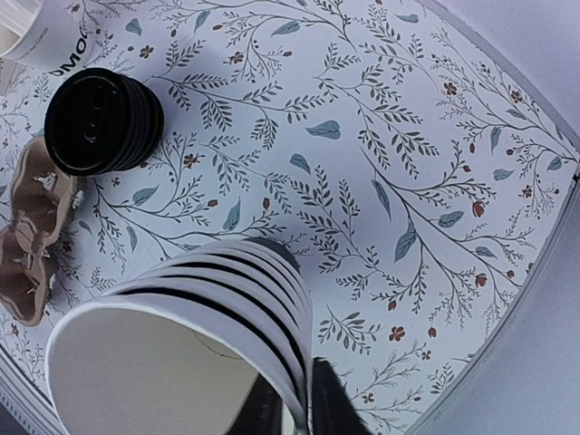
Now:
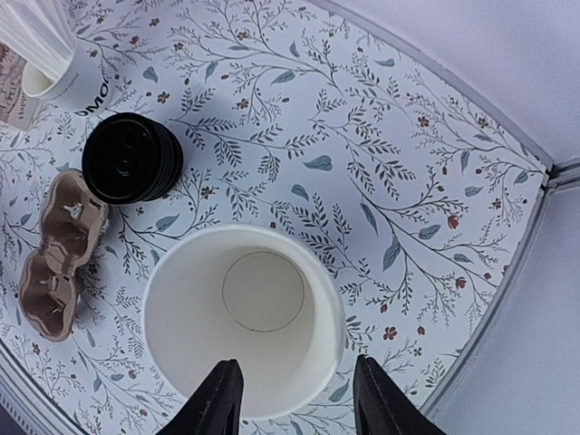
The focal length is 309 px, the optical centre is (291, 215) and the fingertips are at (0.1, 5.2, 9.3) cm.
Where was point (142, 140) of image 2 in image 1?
[111, 99]
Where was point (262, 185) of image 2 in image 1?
[255, 153]
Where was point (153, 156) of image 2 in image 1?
[121, 118]
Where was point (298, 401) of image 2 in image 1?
out of view
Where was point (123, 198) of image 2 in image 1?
[89, 169]
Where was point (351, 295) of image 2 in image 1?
[355, 289]
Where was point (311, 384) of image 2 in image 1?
out of view
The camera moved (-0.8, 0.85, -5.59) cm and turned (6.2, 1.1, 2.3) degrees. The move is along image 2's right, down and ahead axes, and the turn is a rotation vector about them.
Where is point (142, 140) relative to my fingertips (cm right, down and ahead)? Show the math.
Same point in image 1: (111, 99)
Lens distortion: too large to triangulate
Depth by eye ≈ 27.1 cm
Right of the camera ≈ -14.5 cm
Down from the camera ≈ -7.3 cm
Offset = (right, down, depth) - fingertips = (-14.5, -7.3, 27.1) - (0.1, 5.2, 9.3) = (-14.6, -12.5, 17.8) cm
Between the fingers? no
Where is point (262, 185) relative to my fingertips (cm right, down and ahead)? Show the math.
Same point in image 1: (255, 153)
Lens distortion: small
Corrected for the turn = (255, 153) rotated by (-6.2, -1.1, -2.3) degrees = (248, 189)
Disparity in x = 248 - 262 = -14 px
Pixels from centre = 248 - 291 = -43 px
Depth = (focal length × move right - pixels from centre × move ahead) / disparity = (309 × (-0.8) - (-43) × (-5.59)) / (-14) = (-247.2 - 240.37) / (-14) = -487.57 / (-14) = 34.8 cm
Right of the camera = (x - centre x) × depth / focal length = (262 - 291) × 34.8 / 309 = -3.3 cm
Down from the camera = (y - centre y) × depth / focal length = (185 - 215) × 34.8 / 309 = -3.4 cm
Offset = (right, down, depth) - fingertips = (-3.3, -3.4, 34.8) - (0.1, 5.2, 9.3) = (-3.4, -8.6, 25.5) cm
Between the fingers? no
